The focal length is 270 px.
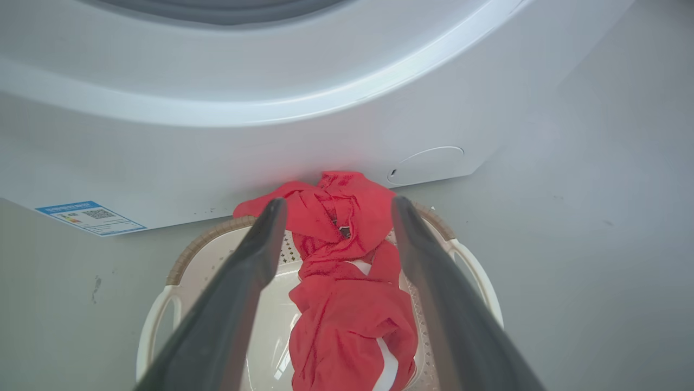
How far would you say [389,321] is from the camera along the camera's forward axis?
0.878ft

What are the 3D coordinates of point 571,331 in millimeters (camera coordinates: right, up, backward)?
(337, -211, -381)

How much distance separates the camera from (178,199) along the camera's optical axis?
1.117 ft

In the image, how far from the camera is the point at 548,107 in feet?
1.925

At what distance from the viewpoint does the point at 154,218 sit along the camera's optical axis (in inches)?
14.80

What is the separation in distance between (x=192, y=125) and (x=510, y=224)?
1.620ft

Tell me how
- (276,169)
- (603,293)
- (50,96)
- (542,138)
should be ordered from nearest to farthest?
(50,96) → (276,169) → (603,293) → (542,138)

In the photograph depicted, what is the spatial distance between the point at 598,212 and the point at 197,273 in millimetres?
653

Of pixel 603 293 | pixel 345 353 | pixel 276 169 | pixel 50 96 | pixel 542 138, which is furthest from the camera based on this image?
pixel 542 138

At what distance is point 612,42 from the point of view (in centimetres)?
72.9

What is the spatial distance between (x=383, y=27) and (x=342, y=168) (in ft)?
0.580

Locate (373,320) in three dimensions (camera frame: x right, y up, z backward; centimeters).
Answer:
(2.8, -12.5, -25.4)

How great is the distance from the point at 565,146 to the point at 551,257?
261 mm

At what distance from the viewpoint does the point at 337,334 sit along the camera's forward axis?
0.253 m

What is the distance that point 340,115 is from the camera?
0.258 metres

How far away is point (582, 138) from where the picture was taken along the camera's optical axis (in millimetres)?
558

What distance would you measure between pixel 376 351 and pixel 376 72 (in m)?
0.256

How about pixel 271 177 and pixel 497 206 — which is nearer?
pixel 271 177

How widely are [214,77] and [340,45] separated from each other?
0.349 feet

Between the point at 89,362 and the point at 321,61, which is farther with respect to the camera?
the point at 89,362

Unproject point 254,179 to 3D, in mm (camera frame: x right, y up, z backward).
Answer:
(-113, 12, -331)

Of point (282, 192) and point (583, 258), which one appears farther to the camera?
point (583, 258)

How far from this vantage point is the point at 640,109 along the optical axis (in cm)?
60.9
